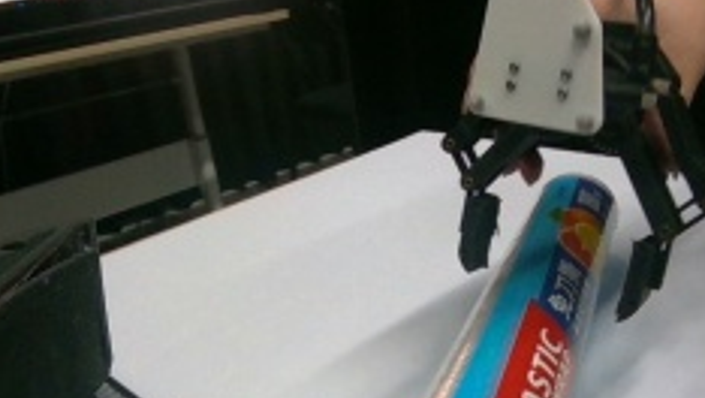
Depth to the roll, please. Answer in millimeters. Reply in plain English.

It's roughly 261 millimetres from the lens.

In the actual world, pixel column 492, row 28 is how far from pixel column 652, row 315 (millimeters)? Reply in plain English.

~224 millimetres

